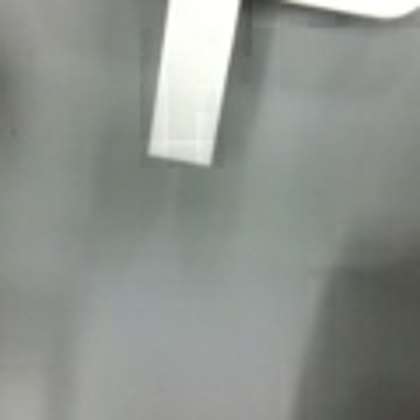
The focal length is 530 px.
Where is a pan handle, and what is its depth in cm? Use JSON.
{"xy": [194, 78], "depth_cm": 15.1}
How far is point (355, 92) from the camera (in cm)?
22.9
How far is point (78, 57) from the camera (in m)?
0.222
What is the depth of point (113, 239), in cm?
24.9
